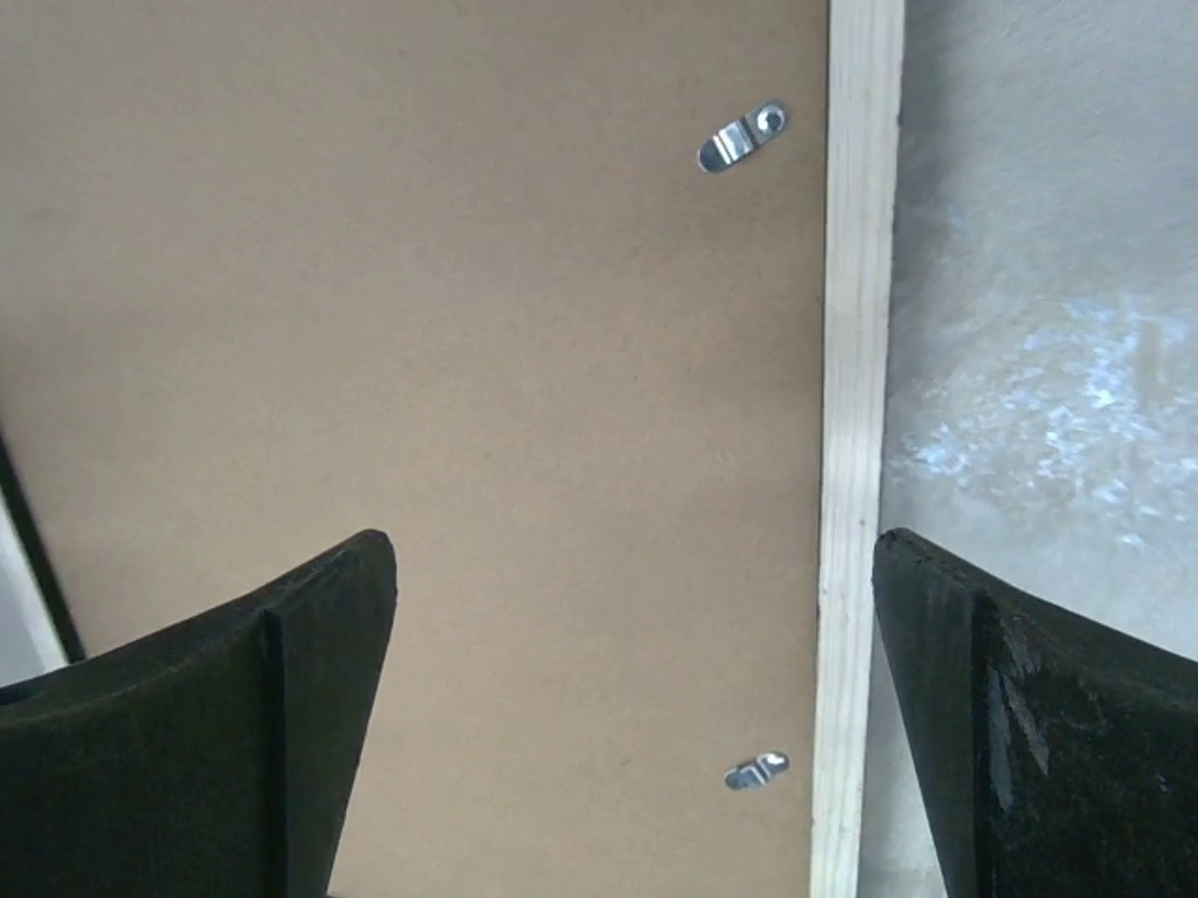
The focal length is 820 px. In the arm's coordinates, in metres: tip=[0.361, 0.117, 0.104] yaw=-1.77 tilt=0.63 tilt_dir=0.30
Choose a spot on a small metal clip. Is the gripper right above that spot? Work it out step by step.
Small metal clip: pixel (745, 135)
Going straight down, the gripper lands at: (737, 417)
Error right in the picture ≈ 0.001 m
Error up in the picture ≈ 0.073 m
Picture right, in the arm's axes = (cos(yaw), sin(yaw)) = (cos(-1.77), sin(-1.77)) = (-0.198, -0.980)
Picture up, in the arm's axes = (-sin(yaw), cos(yaw)) = (0.980, -0.198)
Move = error right × picture right + error up × picture up = 0.001 × (-0.198, -0.980) + 0.073 × (0.980, -0.198) = (0.071, -0.015) m
New position = tip + move = (0.361, 0.117) + (0.071, -0.015) = (0.432, 0.102) m
Distance to move = √(0.071² + (-0.015)²) = 0.073 m
Lined up (within 0.02 m)? 0.073 ≥ 0.02, so no
